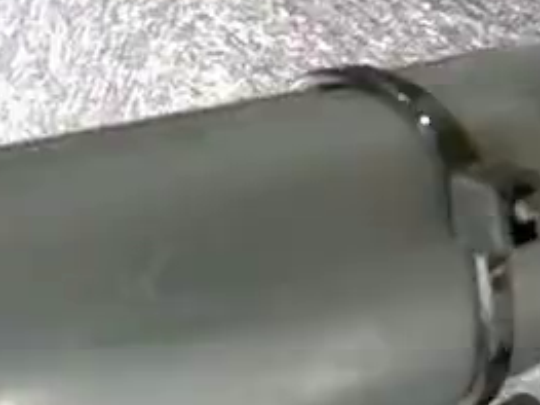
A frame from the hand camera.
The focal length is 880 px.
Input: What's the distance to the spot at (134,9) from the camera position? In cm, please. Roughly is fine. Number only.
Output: 83
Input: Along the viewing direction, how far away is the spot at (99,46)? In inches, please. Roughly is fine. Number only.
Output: 34
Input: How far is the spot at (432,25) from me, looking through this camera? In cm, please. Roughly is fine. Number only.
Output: 65
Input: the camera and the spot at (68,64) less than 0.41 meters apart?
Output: No.
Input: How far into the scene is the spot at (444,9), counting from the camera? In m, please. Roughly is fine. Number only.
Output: 0.64
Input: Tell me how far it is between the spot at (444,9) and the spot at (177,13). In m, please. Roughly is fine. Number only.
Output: 0.27
